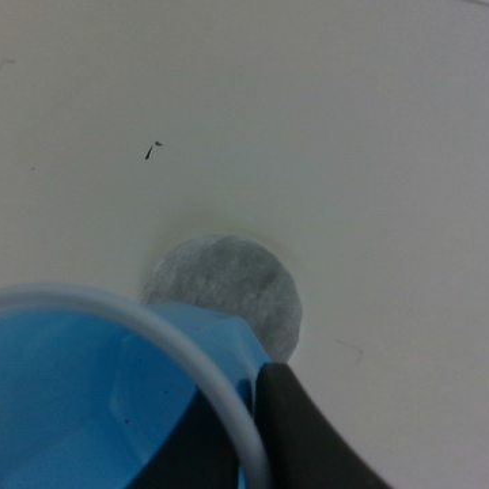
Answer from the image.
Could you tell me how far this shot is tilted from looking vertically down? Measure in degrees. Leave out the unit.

13

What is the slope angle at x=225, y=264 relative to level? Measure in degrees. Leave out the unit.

2

